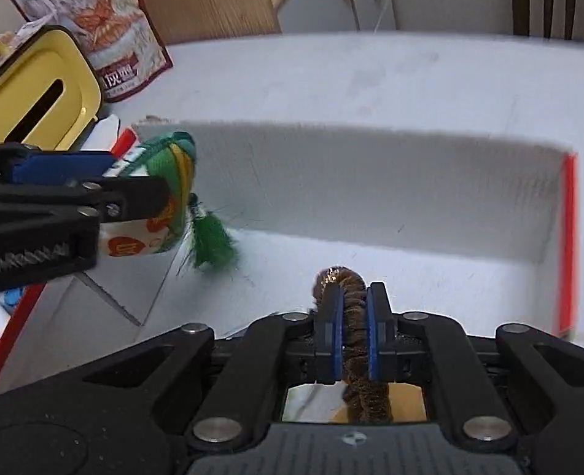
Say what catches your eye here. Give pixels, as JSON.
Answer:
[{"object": "brown cord", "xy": [352, 316]}]

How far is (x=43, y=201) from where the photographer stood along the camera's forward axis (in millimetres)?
134

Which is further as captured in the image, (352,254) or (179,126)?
(352,254)

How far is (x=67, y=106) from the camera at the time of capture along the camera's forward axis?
453mm

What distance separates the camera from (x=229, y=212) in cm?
33.9

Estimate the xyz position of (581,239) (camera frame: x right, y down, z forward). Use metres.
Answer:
(0.192, 0.006, 0.265)

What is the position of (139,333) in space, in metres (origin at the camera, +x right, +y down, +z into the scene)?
(-0.114, 0.073, 0.327)

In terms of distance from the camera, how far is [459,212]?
250 millimetres

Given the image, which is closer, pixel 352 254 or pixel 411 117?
pixel 352 254

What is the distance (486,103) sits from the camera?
35.9cm

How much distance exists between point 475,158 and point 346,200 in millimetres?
89

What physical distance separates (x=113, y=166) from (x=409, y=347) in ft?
0.538

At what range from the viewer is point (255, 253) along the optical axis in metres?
0.338

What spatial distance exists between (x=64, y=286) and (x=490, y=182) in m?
0.250

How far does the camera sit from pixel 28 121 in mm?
411

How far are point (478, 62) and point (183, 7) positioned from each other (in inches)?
14.79

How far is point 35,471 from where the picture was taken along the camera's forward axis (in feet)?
0.155

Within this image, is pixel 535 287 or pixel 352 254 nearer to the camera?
pixel 535 287
